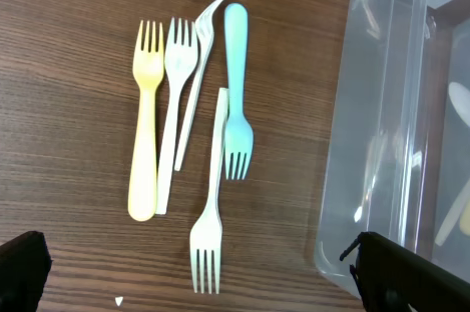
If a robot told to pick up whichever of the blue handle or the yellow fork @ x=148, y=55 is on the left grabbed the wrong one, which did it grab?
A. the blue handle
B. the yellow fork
A.
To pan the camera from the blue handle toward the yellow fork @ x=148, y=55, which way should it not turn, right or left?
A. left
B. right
B.
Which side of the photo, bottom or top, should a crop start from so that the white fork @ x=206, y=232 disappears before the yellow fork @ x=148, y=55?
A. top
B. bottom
B.
